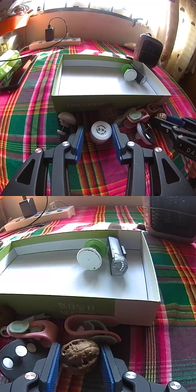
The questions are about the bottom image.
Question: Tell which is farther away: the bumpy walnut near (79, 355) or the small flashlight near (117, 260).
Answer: The farther one is the small flashlight.

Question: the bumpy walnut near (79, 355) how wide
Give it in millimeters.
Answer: Probably around 27 millimeters.

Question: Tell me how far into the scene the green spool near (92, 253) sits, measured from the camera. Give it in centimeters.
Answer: 17.5 centimeters, roughly.

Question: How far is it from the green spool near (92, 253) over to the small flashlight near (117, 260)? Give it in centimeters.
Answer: It's about 3.3 centimeters.

